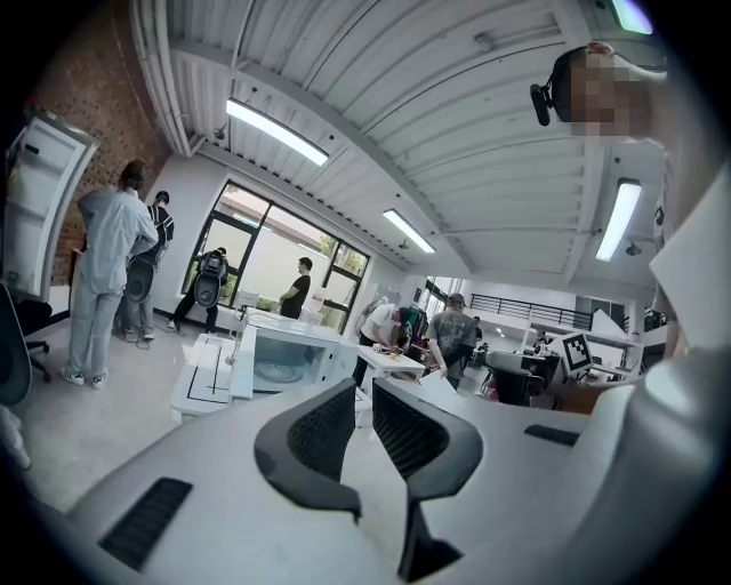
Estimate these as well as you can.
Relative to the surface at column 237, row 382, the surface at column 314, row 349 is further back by 1.8 ft.
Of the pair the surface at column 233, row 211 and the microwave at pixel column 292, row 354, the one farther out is the surface at column 233, row 211.
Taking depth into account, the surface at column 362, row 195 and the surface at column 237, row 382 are 9.7 ft apart.
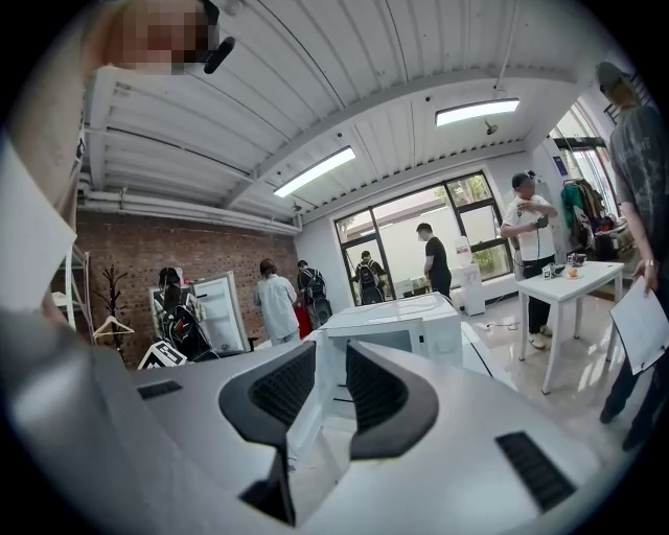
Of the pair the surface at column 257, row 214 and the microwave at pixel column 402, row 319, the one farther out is the surface at column 257, row 214.
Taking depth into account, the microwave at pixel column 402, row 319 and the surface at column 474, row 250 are 11.5 ft apart.
